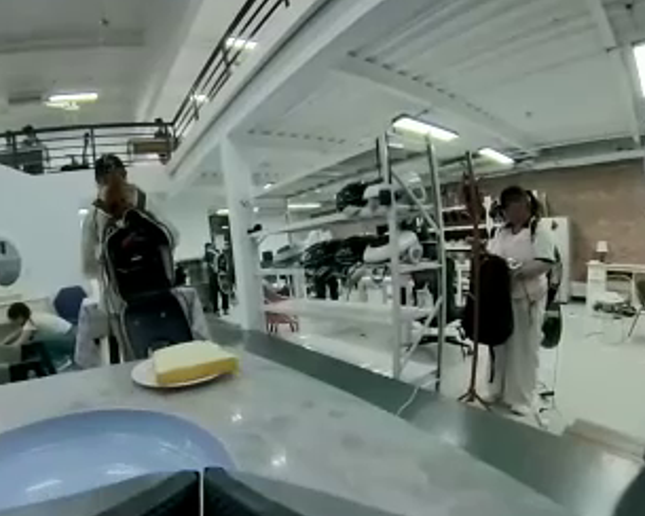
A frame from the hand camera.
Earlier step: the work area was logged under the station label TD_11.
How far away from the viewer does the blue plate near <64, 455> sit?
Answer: 0.2 m.
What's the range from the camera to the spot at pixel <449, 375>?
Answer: 2.7 m.
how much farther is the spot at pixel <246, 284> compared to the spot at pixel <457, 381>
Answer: 1.1 m.
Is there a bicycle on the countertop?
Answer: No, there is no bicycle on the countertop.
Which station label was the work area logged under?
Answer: The work area was logged under the station label TD_11.
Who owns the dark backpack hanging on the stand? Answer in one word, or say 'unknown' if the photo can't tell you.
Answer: Unknown
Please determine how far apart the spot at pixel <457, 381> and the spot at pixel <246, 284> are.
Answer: 2.4 m.
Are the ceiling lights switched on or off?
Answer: The ceiling lights are switched on.
